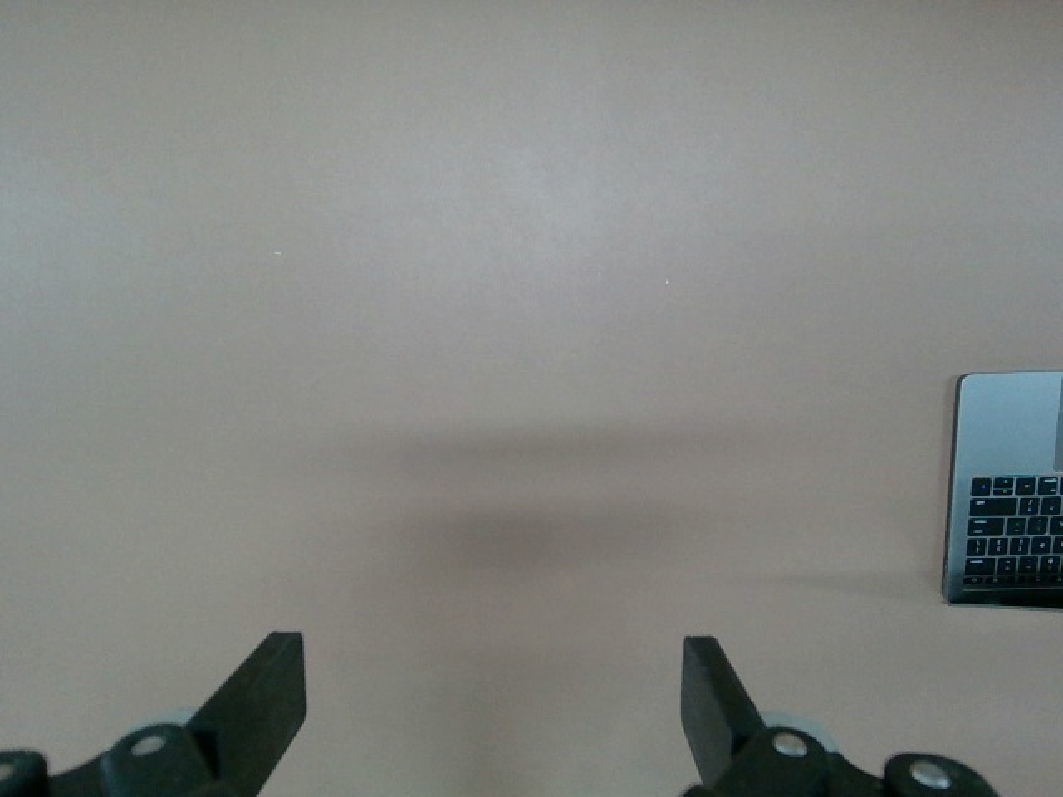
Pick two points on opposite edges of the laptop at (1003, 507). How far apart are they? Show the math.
True size: about 21.0 cm
Edge pixels: (1003, 374), (1003, 605)
Apparent size = 605 - 374 = 231 px
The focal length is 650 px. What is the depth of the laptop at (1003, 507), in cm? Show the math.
Distance from the camera = focal length * true size / apparent size = 650 * 21.0 / 231 = 59.1 cm
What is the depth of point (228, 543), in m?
0.581
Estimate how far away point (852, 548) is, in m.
0.574
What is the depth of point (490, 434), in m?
0.562
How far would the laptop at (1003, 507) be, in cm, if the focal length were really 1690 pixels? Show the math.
Distance from the camera = focal length * true size / apparent size = 1690 * 21.0 / 231 = 153.6 cm
